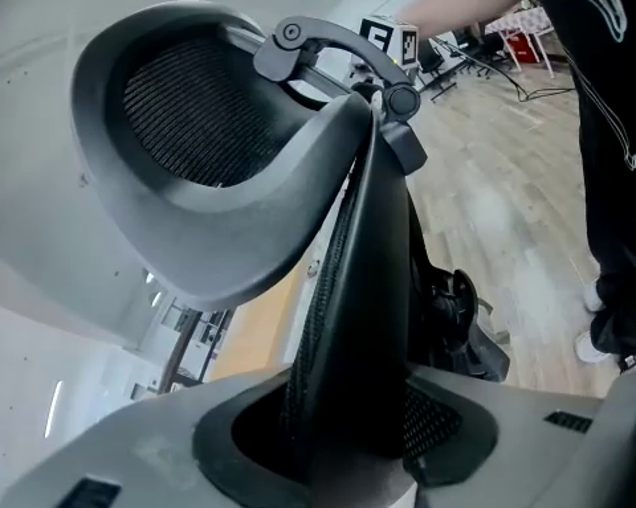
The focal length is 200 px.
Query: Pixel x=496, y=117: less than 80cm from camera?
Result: no
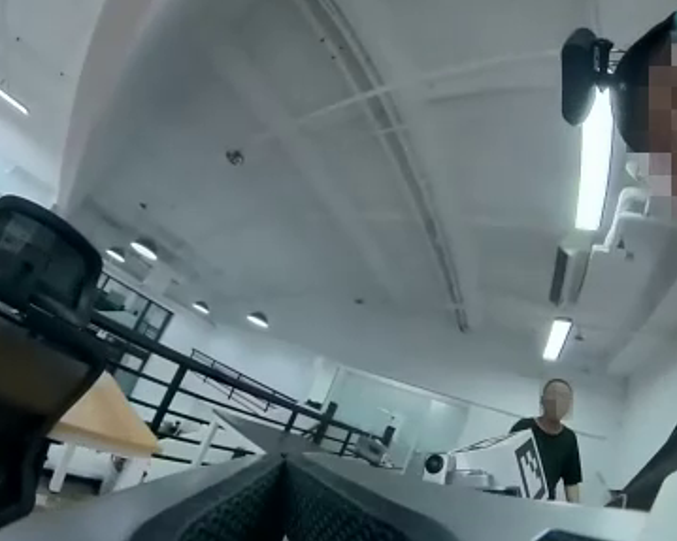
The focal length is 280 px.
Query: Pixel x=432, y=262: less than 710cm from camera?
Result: yes
